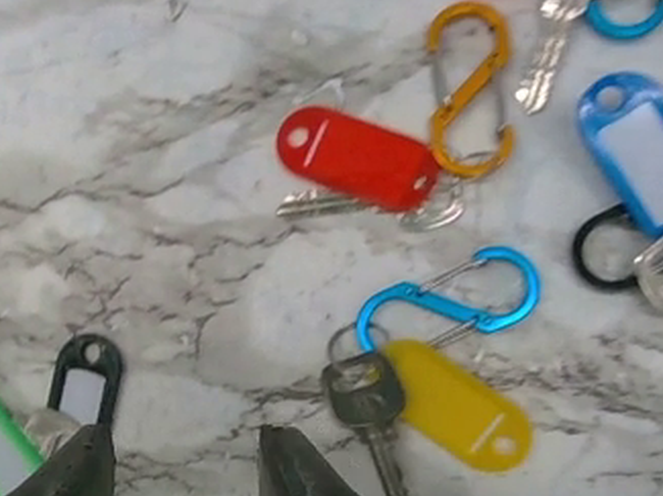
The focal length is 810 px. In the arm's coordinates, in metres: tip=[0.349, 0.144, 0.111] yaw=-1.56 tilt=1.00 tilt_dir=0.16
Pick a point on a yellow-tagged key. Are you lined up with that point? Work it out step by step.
Yellow-tagged key: pixel (457, 403)
Spot straight below the gripper: (268, 433)
Offset right in the picture ≈ 0.054 m
Offset up in the picture ≈ 0.008 m
Picture right, in the arm's axes = (cos(yaw), sin(yaw)) = (cos(-1.56), sin(-1.56)) = (0.011, -1.000)
Picture up, in the arm's axes = (-sin(yaw), cos(yaw)) = (1.000, 0.011)
Move = offset right × picture right + offset up × picture up = 0.054 × (0.011, -1.000) + 0.008 × (1.000, 0.011) = (0.009, -0.054) m
Target = tip + move = (0.349, 0.144) + (0.009, -0.054) = (0.358, 0.090) m
Distance to move = √(0.009² + (-0.054)²) = 0.055 m
Lined up (within 0.02 m)? 0.055 ≥ 0.02, so no
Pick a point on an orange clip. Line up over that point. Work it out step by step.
Orange clip: pixel (470, 86)
Spot straight below the gripper: (268, 433)
Offset right in the picture ≈ 0.061 m
Offset up in the picture ≈ 0.096 m
Picture right, in the arm's axes = (cos(yaw), sin(yaw)) = (cos(-1.56), sin(-1.56)) = (0.011, -1.000)
Picture up, in the arm's axes = (-sin(yaw), cos(yaw)) = (1.000, 0.011)
Move = offset right × picture right + offset up × picture up = 0.061 × (0.011, -1.000) + 0.096 × (1.000, 0.011) = (0.097, -0.060) m
Target = tip + move = (0.349, 0.144) + (0.097, -0.060) = (0.446, 0.084) m
Distance to move = √(0.097² + (-0.060)²) = 0.114 m
Lined up before moving (within 0.02 m)? 0.114 ≥ 0.02, so no
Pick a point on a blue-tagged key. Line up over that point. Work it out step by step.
Blue-tagged key: pixel (647, 154)
Spot straight below the gripper: (268, 433)
Offset right in the picture ≈ 0.104 m
Offset up in the picture ≈ 0.072 m
Picture right, in the arm's axes = (cos(yaw), sin(yaw)) = (cos(-1.56), sin(-1.56)) = (0.011, -1.000)
Picture up, in the arm's axes = (-sin(yaw), cos(yaw)) = (1.000, 0.011)
Move = offset right × picture right + offset up × picture up = 0.104 × (0.011, -1.000) + 0.072 × (1.000, 0.011) = (0.073, -0.103) m
Target = tip + move = (0.349, 0.144) + (0.073, -0.103) = (0.422, 0.041) m
Distance to move = √(0.073² + (-0.103)²) = 0.126 m
Lined up before moving (within 0.02 m)? 0.126 ≥ 0.02, so no
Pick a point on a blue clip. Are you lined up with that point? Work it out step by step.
Blue clip: pixel (447, 301)
Spot straight below the gripper: (268, 433)
Offset right in the picture ≈ 0.052 m
Offset up in the picture ≈ 0.036 m
Picture right, in the arm's axes = (cos(yaw), sin(yaw)) = (cos(-1.56), sin(-1.56)) = (0.011, -1.000)
Picture up, in the arm's axes = (-sin(yaw), cos(yaw)) = (1.000, 0.011)
Move = offset right × picture right + offset up × picture up = 0.052 × (0.011, -1.000) + 0.036 × (1.000, 0.011) = (0.037, -0.052) m
Target = tip + move = (0.349, 0.144) + (0.037, -0.052) = (0.386, 0.092) m
Distance to move = √(0.037² + (-0.052)²) = 0.064 m
Lined up (within 0.02 m)? 0.064 ≥ 0.02, so no
